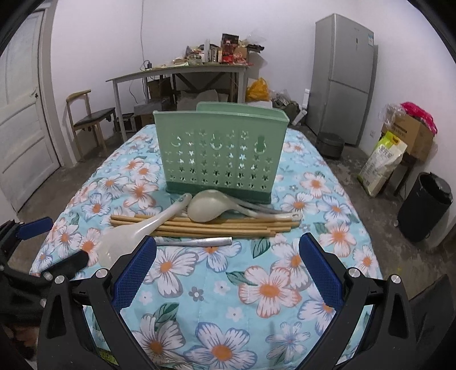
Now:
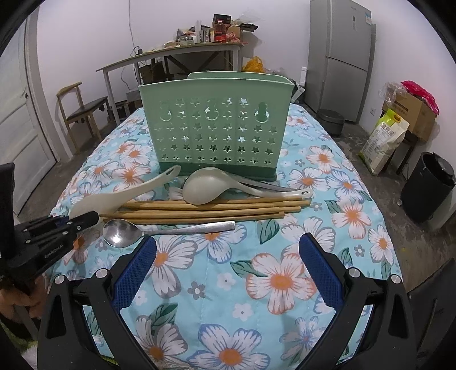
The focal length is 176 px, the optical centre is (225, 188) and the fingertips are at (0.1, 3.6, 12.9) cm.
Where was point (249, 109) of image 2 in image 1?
[249, 141]
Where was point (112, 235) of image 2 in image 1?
[122, 243]
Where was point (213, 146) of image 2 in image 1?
[216, 171]
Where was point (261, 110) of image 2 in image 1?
[259, 142]
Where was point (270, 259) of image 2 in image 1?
[260, 271]
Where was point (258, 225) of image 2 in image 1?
[251, 242]
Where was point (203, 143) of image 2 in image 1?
[207, 168]
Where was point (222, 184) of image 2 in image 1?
[222, 205]
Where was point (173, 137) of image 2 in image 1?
[181, 160]
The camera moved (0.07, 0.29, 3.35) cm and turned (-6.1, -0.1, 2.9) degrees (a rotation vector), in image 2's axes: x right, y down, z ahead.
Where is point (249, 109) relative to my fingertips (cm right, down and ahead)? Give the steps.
Same point in image 1: (249, 141)
Lens distortion: too large to triangulate
Depth by eye ≈ 18.9 cm
Right of the camera ≈ 2.8 cm
Down from the camera ≈ -9.3 cm
From the fingertips = (right, down, depth) - fingertips = (2.8, -9.3, 18.9) - (0.1, 3.6, 12.9) = (2.7, -12.9, 6.0) cm
Between the fingers? no
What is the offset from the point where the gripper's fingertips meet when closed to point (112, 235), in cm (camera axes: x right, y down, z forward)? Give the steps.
Same point in image 1: (122, 243)
Lens distortion: too large to triangulate
Depth by eye ≈ 17.7 cm
Right of the camera ≈ -13.8 cm
Down from the camera ≈ 5.8 cm
From the fingertips = (right, down, depth) - fingertips = (-13.8, 5.8, 17.7) - (0.1, 3.6, 12.9) = (-13.9, 2.2, 4.8) cm
Between the fingers? no
